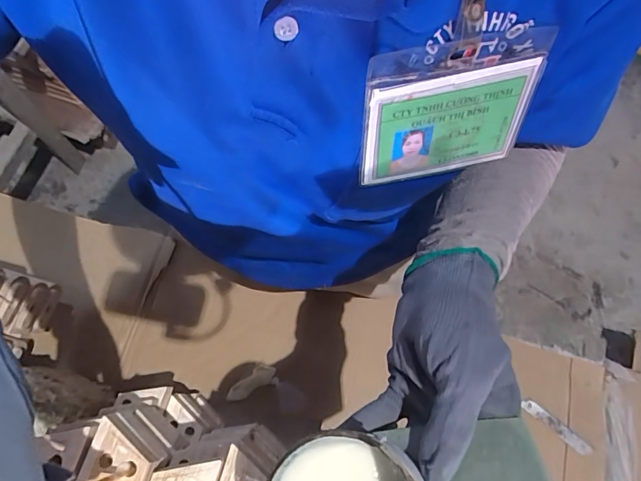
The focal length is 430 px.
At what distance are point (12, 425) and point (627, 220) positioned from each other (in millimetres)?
1832

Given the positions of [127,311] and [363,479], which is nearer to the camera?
[363,479]

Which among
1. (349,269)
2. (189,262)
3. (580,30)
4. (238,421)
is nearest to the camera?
(580,30)

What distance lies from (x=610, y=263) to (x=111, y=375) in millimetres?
1573

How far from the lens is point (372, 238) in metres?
0.408

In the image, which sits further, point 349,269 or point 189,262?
point 189,262

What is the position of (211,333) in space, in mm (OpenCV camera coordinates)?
(-146, 124, 570)

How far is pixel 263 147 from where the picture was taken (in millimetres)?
265

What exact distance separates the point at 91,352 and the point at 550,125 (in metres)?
0.576

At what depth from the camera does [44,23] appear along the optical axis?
0.243m

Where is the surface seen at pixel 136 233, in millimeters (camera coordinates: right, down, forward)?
(-264, -10, 609)

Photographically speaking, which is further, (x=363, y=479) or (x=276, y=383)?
(x=276, y=383)

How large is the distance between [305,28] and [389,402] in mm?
218

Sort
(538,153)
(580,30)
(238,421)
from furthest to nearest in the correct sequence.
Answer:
1. (238,421)
2. (538,153)
3. (580,30)

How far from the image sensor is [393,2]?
0.179m

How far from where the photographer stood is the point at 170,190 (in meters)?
0.320

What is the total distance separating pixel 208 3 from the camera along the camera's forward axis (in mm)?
210

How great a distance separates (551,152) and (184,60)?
0.291 m

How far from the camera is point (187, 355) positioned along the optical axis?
22.02 inches

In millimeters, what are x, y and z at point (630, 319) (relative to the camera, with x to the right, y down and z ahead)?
(1018, 261, 1398)

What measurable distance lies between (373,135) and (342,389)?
406 millimetres

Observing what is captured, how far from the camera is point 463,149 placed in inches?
10.33

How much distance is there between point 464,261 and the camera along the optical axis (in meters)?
0.270
